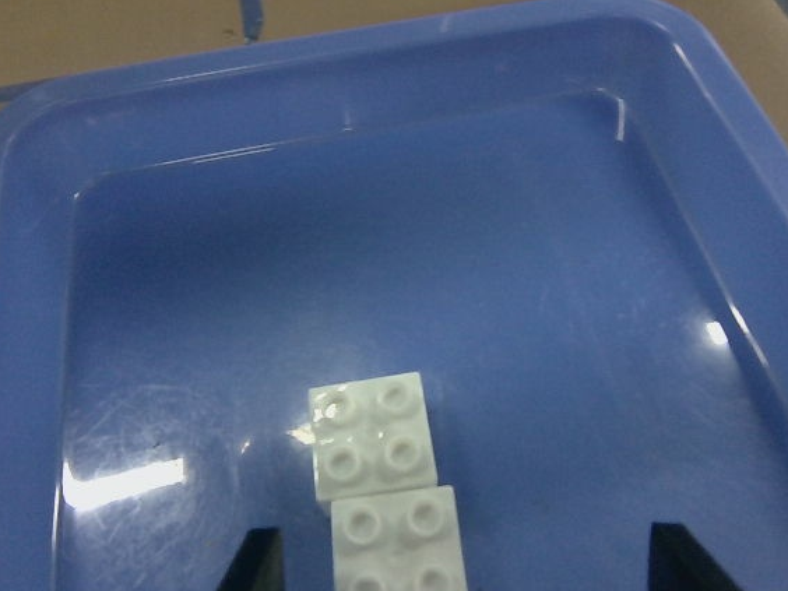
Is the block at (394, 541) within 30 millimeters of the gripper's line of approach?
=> yep
